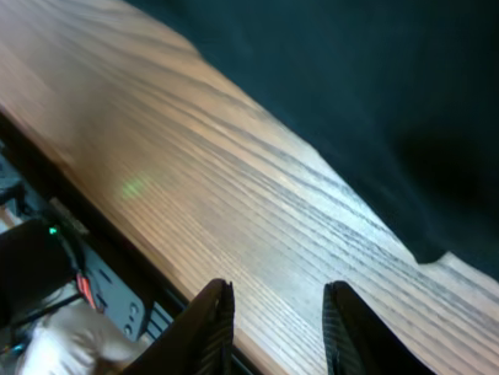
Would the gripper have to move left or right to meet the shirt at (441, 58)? right
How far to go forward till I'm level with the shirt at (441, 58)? 0.070 m
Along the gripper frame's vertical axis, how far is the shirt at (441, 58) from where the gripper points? up: 0.044 m
